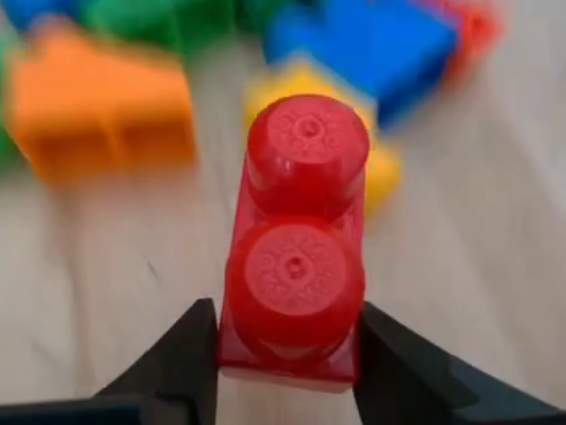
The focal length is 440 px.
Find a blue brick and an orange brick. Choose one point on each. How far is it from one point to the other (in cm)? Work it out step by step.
Blue brick: at (378, 41), depth ≈ 17.2 cm
Orange brick: at (98, 102), depth ≈ 14.8 cm
Difference in the image plane ≈ 10.8 cm
Depth difference = 17.2 - 14.8 = 2.4 cm
Total distance = √(difference in the image plane² + depth difference²) = √(10.8² + 2.4²) = 11.1 cm
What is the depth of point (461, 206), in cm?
17.0
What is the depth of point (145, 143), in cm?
16.5
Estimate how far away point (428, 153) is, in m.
0.182
